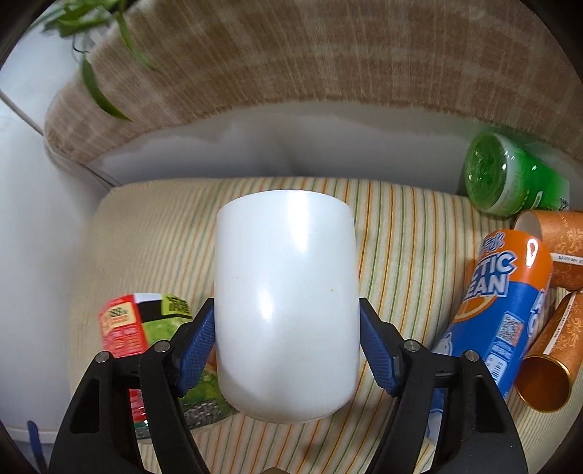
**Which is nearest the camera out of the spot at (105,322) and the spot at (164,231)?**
The spot at (105,322)

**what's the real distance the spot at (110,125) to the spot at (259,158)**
7.8 in

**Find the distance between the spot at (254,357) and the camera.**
3.1 in

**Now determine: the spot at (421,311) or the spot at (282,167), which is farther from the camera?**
The spot at (282,167)

